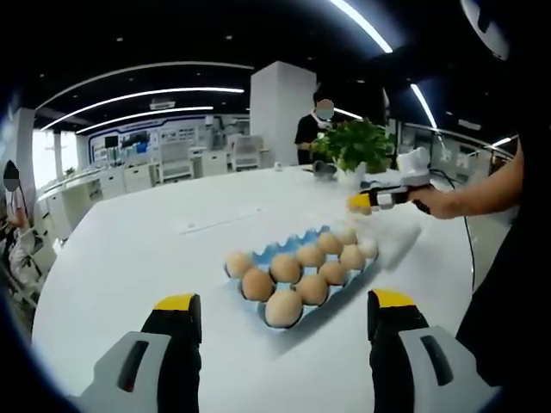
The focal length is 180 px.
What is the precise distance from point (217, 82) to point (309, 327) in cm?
531.3

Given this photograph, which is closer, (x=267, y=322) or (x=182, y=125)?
(x=267, y=322)

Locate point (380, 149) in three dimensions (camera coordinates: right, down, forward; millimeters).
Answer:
(449, -271, 704)

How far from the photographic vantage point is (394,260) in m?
0.307

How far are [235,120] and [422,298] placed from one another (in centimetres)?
706.2

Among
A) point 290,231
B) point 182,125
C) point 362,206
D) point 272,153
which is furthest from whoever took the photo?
point 182,125

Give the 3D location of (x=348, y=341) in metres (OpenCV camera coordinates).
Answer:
(0.081, 0.158, 0.167)

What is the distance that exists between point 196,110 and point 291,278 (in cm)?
696.7

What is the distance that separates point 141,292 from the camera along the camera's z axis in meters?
0.210

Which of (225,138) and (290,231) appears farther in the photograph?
(225,138)

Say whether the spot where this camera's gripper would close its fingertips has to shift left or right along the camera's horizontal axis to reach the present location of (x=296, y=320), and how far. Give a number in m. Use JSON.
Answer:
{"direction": "right", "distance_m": 0.019}

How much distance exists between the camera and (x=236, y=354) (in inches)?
6.02

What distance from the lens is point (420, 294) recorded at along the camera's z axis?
212mm

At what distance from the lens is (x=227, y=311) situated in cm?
21.1

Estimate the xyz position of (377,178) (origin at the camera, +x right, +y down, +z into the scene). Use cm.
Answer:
(62.5, -20.0, 105.8)

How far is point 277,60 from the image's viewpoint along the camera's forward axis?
257.4 centimetres

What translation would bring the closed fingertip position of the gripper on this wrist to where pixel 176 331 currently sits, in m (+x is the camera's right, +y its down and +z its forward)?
(-0.045, 0.005, -0.066)

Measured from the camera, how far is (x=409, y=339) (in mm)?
47

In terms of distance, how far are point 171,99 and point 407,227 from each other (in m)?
6.670

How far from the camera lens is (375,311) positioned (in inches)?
3.08

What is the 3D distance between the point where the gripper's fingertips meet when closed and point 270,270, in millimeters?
119

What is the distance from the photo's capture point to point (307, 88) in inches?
121.94

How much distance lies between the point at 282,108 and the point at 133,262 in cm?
332.9

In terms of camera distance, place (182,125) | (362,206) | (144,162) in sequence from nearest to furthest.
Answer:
(362,206)
(144,162)
(182,125)

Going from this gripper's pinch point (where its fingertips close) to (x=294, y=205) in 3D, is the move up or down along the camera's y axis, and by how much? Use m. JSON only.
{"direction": "up", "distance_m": 0.064}

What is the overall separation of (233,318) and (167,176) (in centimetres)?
241.3

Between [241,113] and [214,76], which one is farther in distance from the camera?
[241,113]
